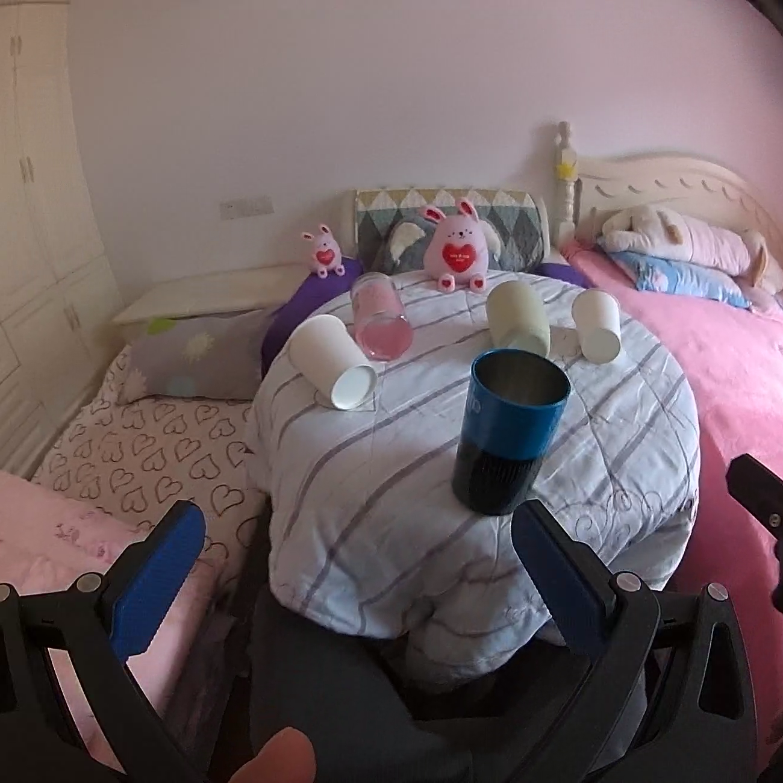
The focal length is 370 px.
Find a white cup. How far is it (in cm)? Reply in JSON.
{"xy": [321, 349], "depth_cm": 36.1}
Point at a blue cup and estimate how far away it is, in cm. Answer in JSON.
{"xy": [519, 393], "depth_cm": 23.9}
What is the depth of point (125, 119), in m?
1.150
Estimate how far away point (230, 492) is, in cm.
83.7
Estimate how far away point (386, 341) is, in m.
0.424
